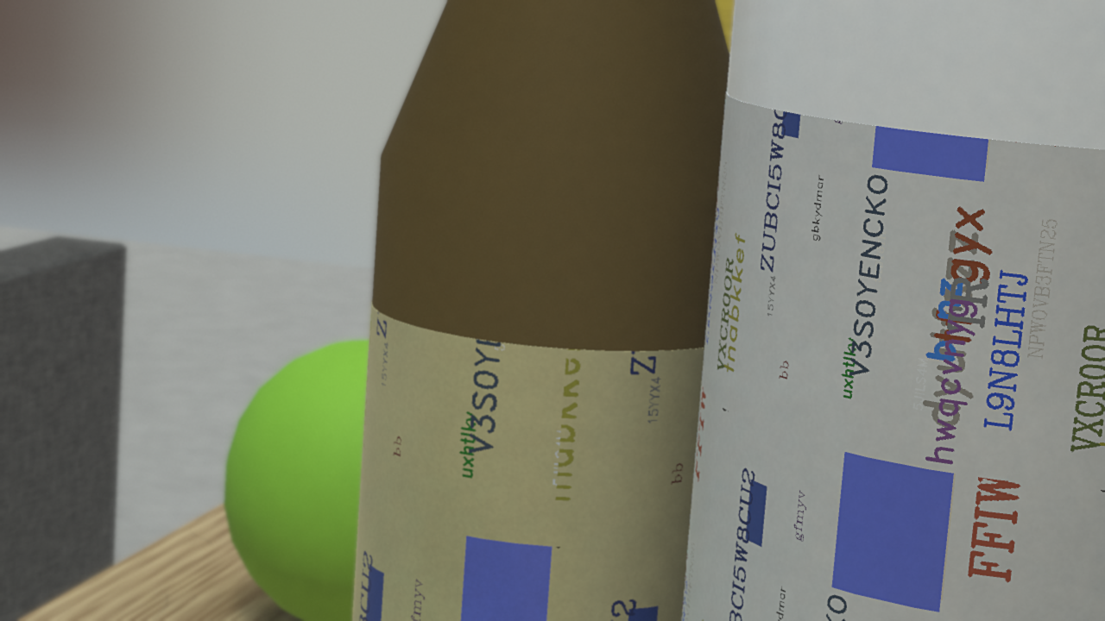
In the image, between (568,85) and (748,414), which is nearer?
(748,414)

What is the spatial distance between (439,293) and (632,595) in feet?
0.17

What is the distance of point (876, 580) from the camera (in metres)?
0.28

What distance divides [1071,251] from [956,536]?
3.7cm

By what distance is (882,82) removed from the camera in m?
0.27

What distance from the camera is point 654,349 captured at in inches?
13.32

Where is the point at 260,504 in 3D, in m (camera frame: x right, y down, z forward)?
(-0.068, 0.045, 0.537)

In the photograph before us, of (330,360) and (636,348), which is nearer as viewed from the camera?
(636,348)

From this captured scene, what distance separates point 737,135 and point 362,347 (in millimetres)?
268

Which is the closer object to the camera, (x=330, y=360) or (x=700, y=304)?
(x=700, y=304)

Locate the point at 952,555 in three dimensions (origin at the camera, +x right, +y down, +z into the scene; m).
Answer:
(0.048, 0.029, 0.275)

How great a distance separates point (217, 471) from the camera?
10.999ft

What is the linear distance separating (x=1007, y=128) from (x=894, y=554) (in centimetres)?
5.3

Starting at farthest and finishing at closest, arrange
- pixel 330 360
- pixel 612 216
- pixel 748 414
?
pixel 330 360 > pixel 612 216 > pixel 748 414

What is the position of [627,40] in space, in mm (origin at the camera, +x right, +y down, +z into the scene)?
(11, -39, 336)

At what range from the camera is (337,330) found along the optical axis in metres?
4.50

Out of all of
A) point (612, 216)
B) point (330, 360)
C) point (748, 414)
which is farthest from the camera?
point (330, 360)

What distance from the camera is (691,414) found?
34.4 cm

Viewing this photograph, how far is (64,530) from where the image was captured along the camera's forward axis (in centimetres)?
219.8

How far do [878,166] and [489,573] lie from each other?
0.10 meters

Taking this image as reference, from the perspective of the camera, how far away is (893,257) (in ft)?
0.90

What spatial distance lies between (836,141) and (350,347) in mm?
291

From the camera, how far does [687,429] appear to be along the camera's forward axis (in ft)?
1.13
